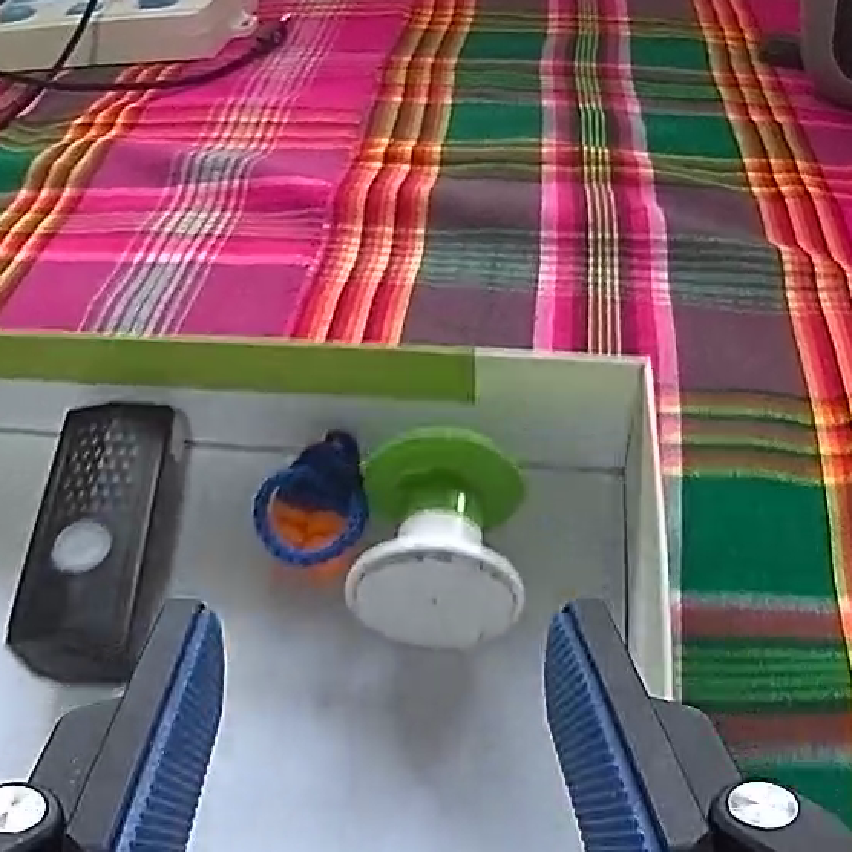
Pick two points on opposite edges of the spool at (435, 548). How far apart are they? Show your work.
True span ~ 4.3 cm
Edge pixels: (435, 428), (435, 647)
Span in the image = 647 - 428 = 219 px
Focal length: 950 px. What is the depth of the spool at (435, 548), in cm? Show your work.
Distance from the camera = focal length * true span / span in the image = 950 * 4.3 / 219 = 18.7 cm
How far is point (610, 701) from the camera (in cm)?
9.5
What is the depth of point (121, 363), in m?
0.22
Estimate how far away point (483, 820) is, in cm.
16.0
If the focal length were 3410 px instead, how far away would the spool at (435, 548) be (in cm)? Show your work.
Distance from the camera = focal length * true span / span in the image = 3410 * 4.3 / 219 = 67.0 cm
